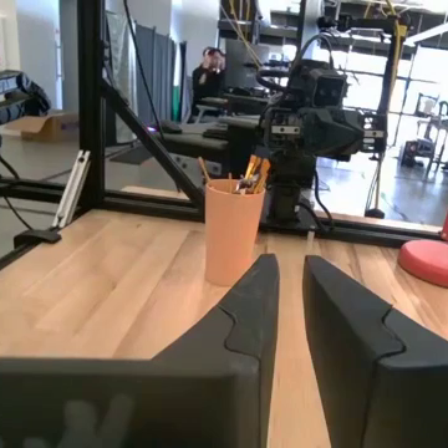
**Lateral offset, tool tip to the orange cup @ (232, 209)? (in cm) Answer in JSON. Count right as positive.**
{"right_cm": -4.3}

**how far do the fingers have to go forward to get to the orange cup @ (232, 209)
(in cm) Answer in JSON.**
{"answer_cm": 37.3}

